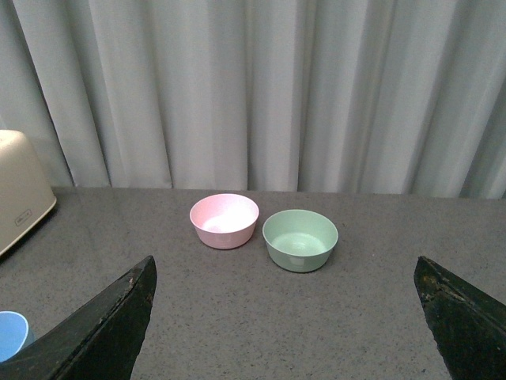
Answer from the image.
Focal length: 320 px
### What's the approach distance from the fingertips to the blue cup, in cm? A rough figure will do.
around 12cm

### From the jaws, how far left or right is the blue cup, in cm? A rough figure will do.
left 25cm

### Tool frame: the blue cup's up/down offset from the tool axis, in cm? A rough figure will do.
down 21cm

